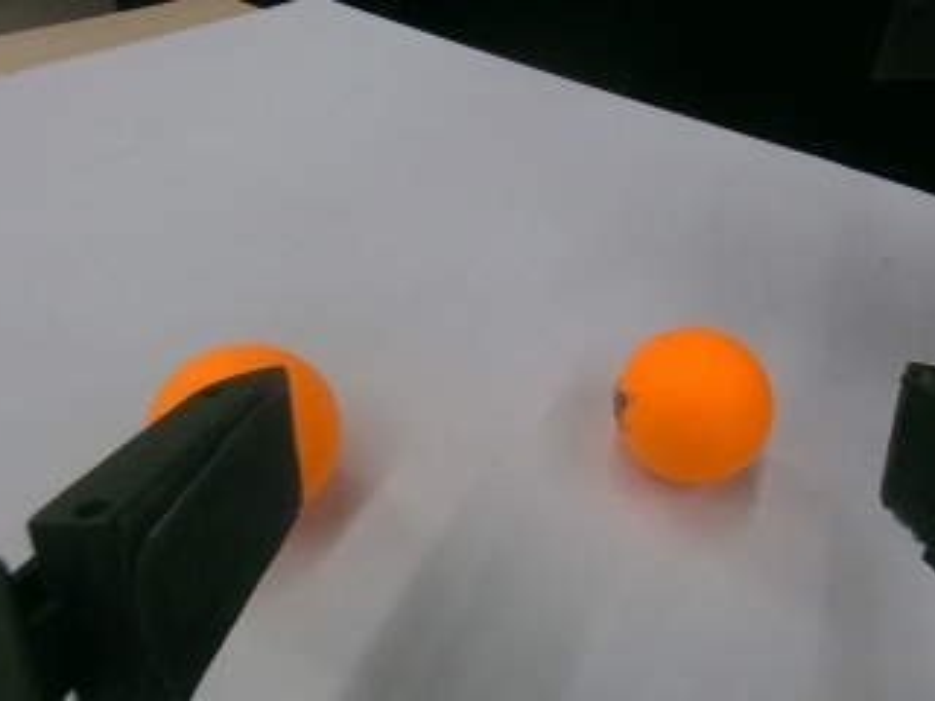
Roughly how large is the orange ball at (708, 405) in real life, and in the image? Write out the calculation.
Real span ≈ 3.8 cm
Edges: (615, 405), (772, 405)
Apparent span = 772 - 615 = 157 px
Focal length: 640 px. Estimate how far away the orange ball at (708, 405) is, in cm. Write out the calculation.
Depth = focal length × real span / apparent span = 640 × 3.8 / 157 = 15.5 cm
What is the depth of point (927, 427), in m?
0.078
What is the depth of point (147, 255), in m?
0.213
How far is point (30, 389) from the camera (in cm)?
16.7
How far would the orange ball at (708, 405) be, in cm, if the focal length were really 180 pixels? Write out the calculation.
Depth = focal length × real span / apparent span = 180 × 3.8 / 157 = 4.4 cm
